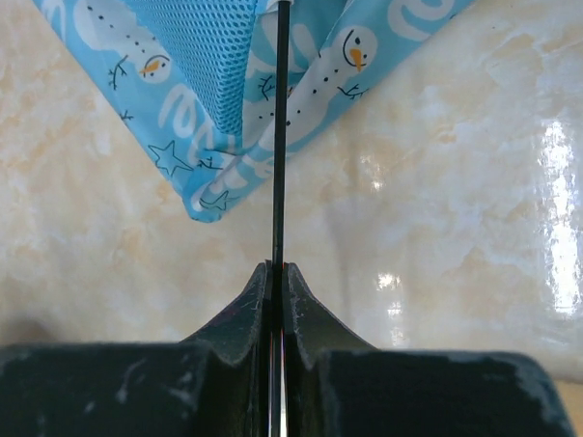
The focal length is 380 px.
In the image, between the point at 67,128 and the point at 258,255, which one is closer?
the point at 258,255

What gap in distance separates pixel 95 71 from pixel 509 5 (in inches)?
8.06

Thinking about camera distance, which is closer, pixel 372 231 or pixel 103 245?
pixel 372 231

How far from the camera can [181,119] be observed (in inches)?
8.17

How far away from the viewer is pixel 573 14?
0.150 meters

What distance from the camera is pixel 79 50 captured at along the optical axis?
8.12 inches

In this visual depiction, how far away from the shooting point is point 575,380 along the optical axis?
17.3 centimetres

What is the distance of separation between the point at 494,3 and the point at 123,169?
223 millimetres

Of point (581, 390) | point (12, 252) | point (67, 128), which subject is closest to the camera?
point (581, 390)

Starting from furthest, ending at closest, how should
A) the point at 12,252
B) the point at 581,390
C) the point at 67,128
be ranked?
the point at 12,252
the point at 67,128
the point at 581,390

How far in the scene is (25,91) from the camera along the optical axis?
0.265 metres

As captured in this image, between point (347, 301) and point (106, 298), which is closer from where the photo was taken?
point (347, 301)

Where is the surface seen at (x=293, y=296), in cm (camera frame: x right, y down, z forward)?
(0.1, 2.2, 10.5)

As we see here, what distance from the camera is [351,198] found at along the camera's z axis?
0.196m

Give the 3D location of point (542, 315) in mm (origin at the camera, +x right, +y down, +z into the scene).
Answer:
(116, 45, 173)

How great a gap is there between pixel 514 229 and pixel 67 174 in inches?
11.02

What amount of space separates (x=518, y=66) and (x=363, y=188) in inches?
3.33

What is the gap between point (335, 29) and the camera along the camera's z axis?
0.145 m

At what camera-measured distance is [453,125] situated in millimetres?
173

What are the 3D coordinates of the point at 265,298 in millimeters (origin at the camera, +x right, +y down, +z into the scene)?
(-7, 22, 104)

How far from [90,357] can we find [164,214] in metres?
0.217

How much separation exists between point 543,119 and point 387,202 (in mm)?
75

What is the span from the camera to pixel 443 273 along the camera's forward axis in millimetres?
186
